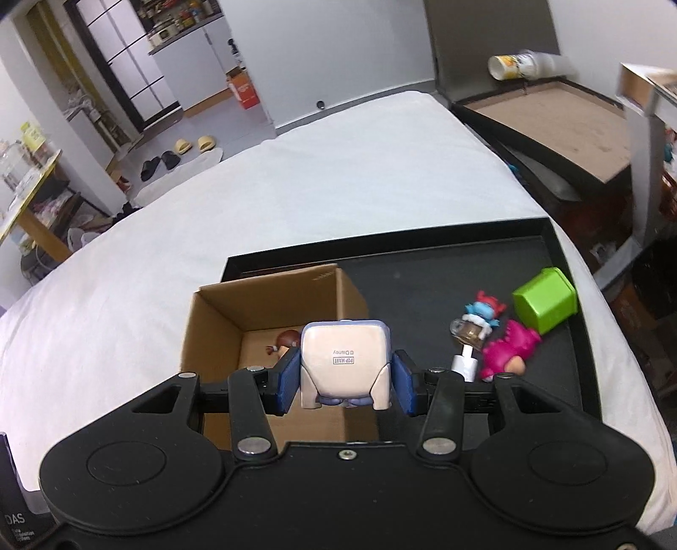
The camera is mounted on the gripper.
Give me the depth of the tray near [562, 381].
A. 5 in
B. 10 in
B
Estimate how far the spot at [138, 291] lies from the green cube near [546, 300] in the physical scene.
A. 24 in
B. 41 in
A
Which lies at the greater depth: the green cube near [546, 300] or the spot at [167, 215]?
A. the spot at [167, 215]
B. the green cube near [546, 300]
A
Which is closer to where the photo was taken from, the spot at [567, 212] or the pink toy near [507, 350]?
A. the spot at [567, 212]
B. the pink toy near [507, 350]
B
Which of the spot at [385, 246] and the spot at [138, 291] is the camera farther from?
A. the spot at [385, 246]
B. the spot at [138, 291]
B
